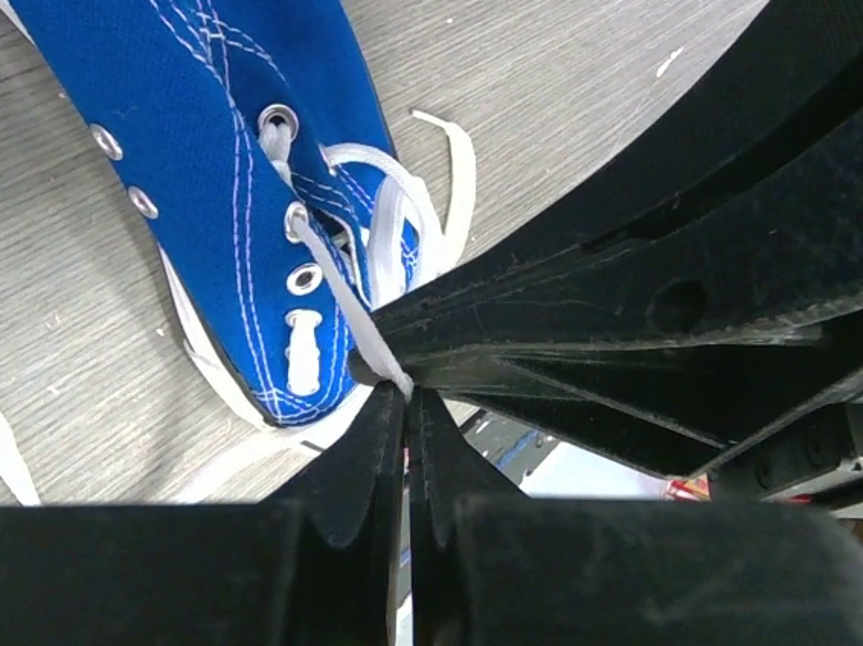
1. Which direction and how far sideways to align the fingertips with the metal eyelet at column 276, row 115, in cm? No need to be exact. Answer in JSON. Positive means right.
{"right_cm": -3}
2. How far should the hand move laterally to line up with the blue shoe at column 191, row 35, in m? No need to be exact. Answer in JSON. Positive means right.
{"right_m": -0.04}
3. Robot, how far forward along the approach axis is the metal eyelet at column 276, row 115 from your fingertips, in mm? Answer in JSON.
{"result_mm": 50}
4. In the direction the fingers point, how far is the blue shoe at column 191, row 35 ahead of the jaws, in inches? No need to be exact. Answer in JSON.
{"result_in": 1}
